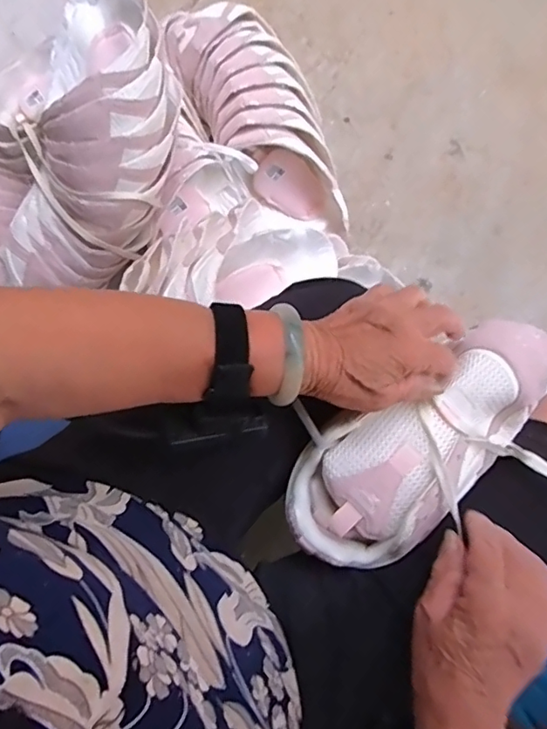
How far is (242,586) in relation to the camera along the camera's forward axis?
1.223 ft

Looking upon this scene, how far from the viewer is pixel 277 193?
80.6cm

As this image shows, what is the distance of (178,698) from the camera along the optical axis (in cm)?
24.5

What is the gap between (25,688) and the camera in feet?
0.660

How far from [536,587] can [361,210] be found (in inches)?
25.69

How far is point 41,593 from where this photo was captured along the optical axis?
23.1 centimetres

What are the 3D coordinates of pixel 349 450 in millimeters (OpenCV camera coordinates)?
(57, 64, 398)

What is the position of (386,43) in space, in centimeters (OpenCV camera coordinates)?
(19.9, -56.3, 90.6)

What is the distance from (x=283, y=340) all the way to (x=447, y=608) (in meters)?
0.190

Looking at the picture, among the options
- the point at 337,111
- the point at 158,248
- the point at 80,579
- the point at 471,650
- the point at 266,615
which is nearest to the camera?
the point at 80,579

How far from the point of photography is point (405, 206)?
0.857 metres

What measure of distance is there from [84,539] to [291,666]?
168 mm

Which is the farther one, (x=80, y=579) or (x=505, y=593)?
(x=505, y=593)

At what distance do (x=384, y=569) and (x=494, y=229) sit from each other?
2.114ft

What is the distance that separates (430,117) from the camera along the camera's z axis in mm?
880

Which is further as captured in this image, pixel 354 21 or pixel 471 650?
pixel 354 21

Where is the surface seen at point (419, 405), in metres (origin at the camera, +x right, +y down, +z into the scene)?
(0.108, 0.030, 0.391)

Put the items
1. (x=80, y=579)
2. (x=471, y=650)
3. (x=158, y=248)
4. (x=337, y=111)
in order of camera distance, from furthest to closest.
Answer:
1. (x=337, y=111)
2. (x=158, y=248)
3. (x=471, y=650)
4. (x=80, y=579)

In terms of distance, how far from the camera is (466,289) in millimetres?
828

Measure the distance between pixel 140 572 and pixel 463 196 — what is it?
77.7cm

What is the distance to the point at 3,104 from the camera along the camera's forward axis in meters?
0.712

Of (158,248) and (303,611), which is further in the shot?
(158,248)

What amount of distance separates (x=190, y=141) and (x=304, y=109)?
170mm
